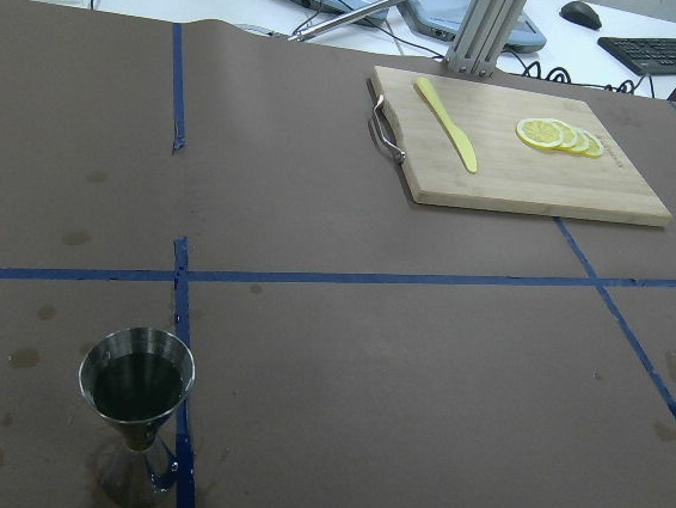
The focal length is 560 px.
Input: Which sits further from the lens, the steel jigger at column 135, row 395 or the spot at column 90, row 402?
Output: the steel jigger at column 135, row 395
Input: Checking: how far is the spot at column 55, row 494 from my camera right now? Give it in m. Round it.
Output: ~0.31 meters
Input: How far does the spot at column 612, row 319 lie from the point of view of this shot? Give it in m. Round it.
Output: ~0.52 meters
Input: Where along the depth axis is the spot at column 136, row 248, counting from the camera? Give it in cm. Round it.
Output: ~44 centimeters
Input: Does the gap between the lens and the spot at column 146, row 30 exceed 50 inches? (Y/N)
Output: N
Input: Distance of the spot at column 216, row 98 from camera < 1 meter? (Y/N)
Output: Y
